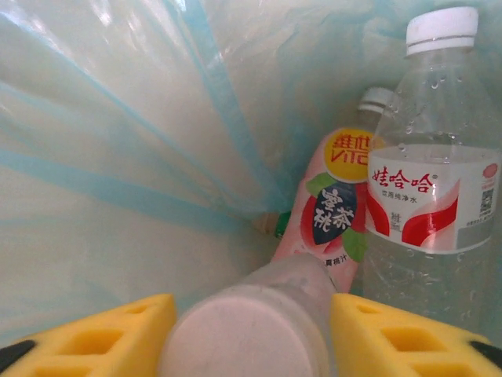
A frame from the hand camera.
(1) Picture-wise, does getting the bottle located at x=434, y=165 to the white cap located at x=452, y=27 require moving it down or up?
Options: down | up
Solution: up
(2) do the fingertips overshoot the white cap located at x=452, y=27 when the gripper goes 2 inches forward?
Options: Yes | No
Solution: No
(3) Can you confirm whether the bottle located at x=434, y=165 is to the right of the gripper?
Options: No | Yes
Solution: Yes
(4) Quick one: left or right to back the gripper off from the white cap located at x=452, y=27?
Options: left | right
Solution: left
